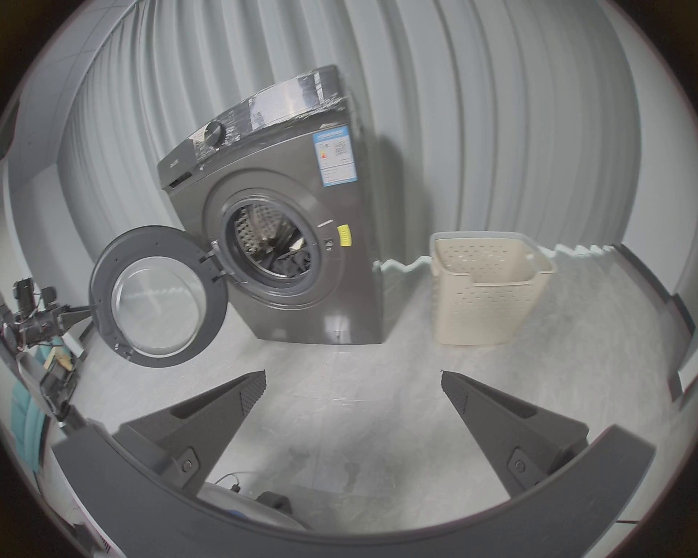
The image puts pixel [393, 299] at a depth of 0.901 m.
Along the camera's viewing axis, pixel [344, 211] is 0.406 m out.
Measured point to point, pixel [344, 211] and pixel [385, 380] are 0.555 m apart.
